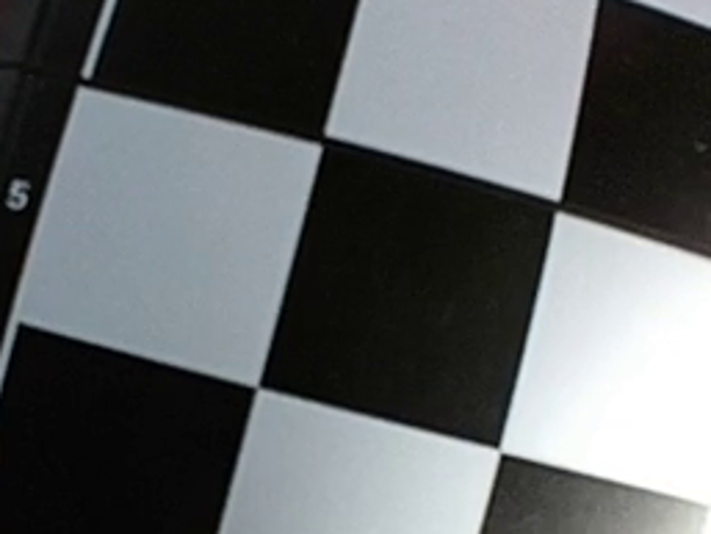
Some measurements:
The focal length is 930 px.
1. What's the depth to point (123, 507)? Measure in centimeters. Tell me briefly.
Point (123, 507) lies at roughly 11.0 cm from the camera.
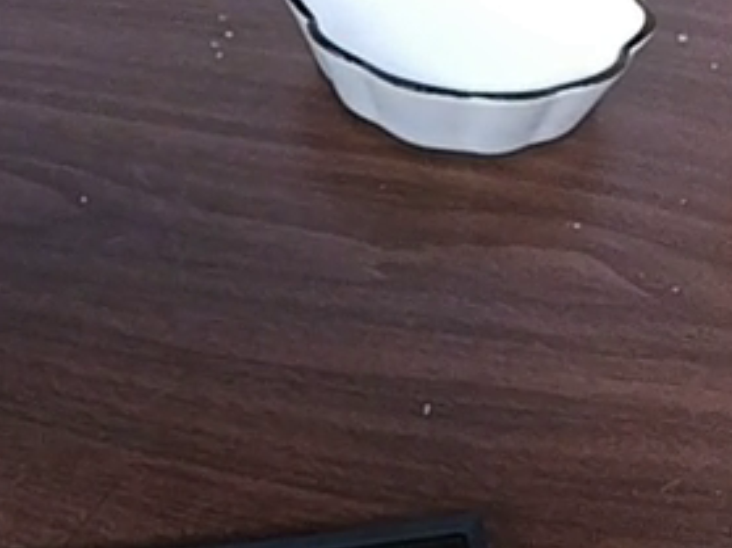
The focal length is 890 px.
2. What's the depth to point (610, 260)? Measure in centimeters. Tell me briefly.
Point (610, 260) lies at roughly 31.0 cm from the camera.
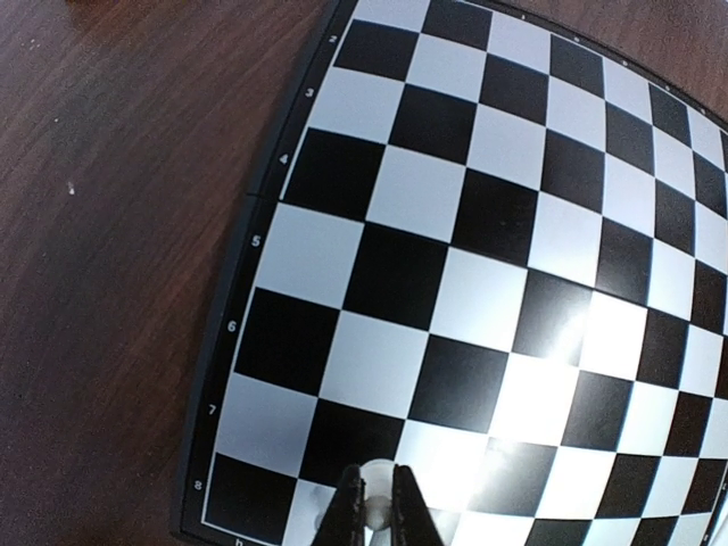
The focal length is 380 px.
3. What's the depth to point (501, 428)? Measure in centimeters. Tell me briefly.
Point (501, 428) lies at roughly 12.9 cm from the camera.
